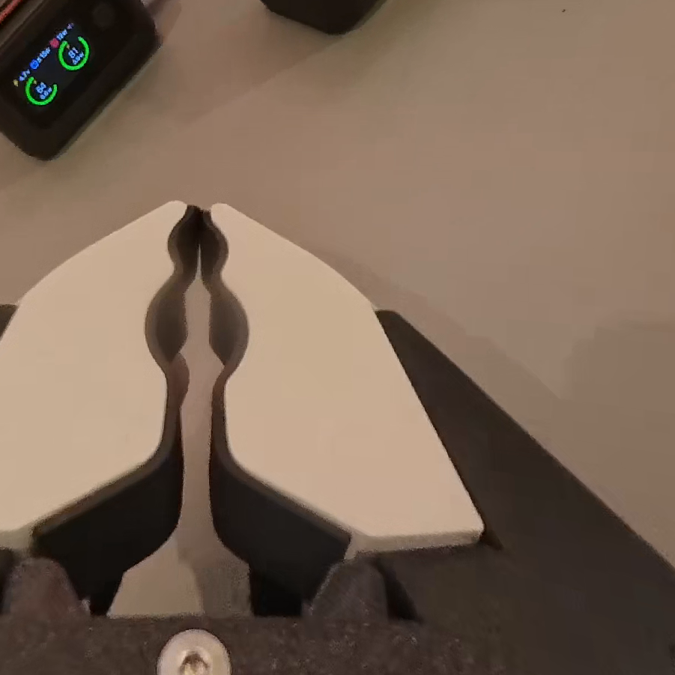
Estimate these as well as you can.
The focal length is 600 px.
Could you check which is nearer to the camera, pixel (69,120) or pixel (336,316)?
The nearer one is pixel (336,316).
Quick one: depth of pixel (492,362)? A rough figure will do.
Approximately 0.16 m.
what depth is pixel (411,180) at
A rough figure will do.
0.18 m or so.
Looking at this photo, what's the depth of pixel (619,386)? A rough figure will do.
Estimated at 0.15 m.
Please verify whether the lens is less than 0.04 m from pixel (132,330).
nope
